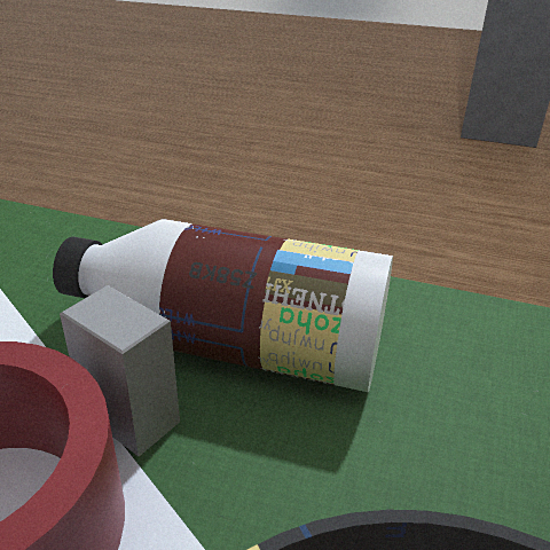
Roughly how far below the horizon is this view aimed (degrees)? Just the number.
35
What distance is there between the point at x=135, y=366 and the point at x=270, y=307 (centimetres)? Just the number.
6.3
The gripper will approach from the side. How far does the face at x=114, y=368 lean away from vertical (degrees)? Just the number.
0
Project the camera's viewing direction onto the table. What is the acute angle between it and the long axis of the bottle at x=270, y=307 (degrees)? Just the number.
76
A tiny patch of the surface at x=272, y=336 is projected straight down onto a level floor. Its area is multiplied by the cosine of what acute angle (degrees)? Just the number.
77
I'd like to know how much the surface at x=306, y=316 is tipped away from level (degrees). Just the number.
57
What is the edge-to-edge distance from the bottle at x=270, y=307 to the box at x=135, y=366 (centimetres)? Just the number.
1.2
